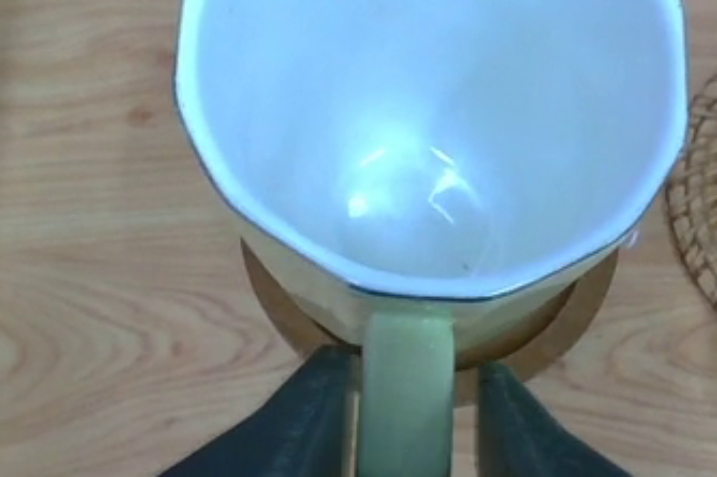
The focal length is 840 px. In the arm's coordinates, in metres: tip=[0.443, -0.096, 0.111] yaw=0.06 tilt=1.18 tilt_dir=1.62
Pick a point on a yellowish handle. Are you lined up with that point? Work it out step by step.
Yellowish handle: pixel (404, 456)
Where the gripper would land, going straight down: (410, 374)
Error right in the picture ~ -0.001 m
Error up in the picture ~ -0.016 m
Picture right, in the arm's axes = (cos(yaw), sin(yaw)) = (cos(0.06), sin(0.06)) = (0.998, 0.060)
Picture up, in the arm's axes = (-sin(yaw), cos(yaw)) = (-0.060, 0.998)
Move = error right * picture right + error up * picture up = -0.001 * (0.998, 0.060) + (-0.016) * (-0.060, 0.998) = (0.000, -0.016) m
Goal = tip + move = (0.443, -0.096) + (0.000, -0.016) = (0.443, -0.112) m
Distance to move = sqrt(0.000**2 + (-0.016)**2) = 0.016 m
Lined up (within 0.02 m)? 0.016 < 0.02, so yes
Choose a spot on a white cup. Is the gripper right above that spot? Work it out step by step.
White cup: pixel (432, 89)
Where the gripper would land, going straight down: (410, 374)
Error right in the picture ~ 0.004 m
Error up in the picture ~ 0.064 m
Picture right, in the arm's axes = (cos(yaw), sin(yaw)) = (cos(0.06), sin(0.06)) = (0.998, 0.060)
Picture up, in the arm's axes = (-sin(yaw), cos(yaw)) = (-0.060, 0.998)
Move = error right * picture right + error up * picture up = 0.004 * (0.998, 0.060) + 0.064 * (-0.060, 0.998) = (0.000, 0.064) m
Goal = tip + move = (0.443, -0.096) + (0.000, 0.064) = (0.443, -0.032) m
Distance to move = sqrt(0.000**2 + 0.064**2) = 0.064 m
Lined up (within 0.02 m)? 0.064 >= 0.02, so no
